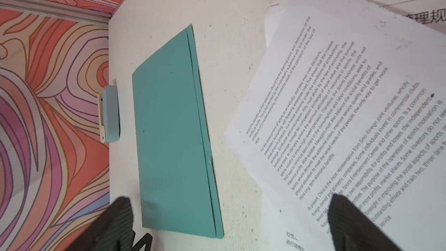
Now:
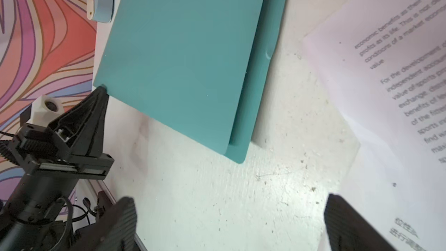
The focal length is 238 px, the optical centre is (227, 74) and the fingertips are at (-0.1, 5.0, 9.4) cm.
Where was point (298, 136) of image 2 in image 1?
[237, 196]
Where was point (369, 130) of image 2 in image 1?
[263, 180]
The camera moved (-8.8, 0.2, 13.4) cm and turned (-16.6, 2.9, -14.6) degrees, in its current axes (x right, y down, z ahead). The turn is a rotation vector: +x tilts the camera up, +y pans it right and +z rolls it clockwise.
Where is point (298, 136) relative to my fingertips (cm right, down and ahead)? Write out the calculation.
Match in image 1: (237, 196)
Lens distortion: small
Without the rotation = (237, 196) rotated by (16.6, -2.9, 14.6) degrees = (205, 116)
Shift in x = 205 − 298 = -93 px
Pixels from centre = 205 − 227 = -22 px
Depth = (focal length × move right − pixels from centre × move ahead) ÷ shift = (238 × (-8.8) − (-22) × 13.4) ÷ (-93) = (-2094.4 − (-294.8)) ÷ (-93) = -1799.6 ÷ (-93) = 19.4 cm
Right of the camera ≈ 5.9 cm
Down from the camera ≈ 4.8 cm
Offset = (right, down, depth) − fingertips = (5.9, 4.8, 19.4) − (-0.1, 5.0, 9.4) = (6.0, -0.2, 10.0) cm
If I closed now, would that point be between the fingertips? no
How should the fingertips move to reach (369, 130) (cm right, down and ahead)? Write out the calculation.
Match in image 1: (263, 180)
Lens distortion: small
Without the rotation = (263, 180) rotated by (16.6, -2.9, 14.6) degrees = (231, 109)
Shift in x = 231 − 369 = -138 px
Pixels from centre = 231 − 227 = 4 px
Depth = (focal length × move right − pixels from centre × move ahead) ÷ shift = (238 × (-8.8) − 4 × 13.4) ÷ (-138) = (-2094.4 − 53.6) ÷ (-138) = -2148 ÷ (-138) = 15.6 cm
Right of the camera ≈ 9.4 cm
Down from the camera ≈ 3.4 cm
Offset = (right, down, depth) − fingertips = (9.4, 3.4, 15.6) − (-0.1, 5.0, 9.4) = (9.5, -1.6, 6.2) cm
If I closed now, would that point be between the fingertips? no
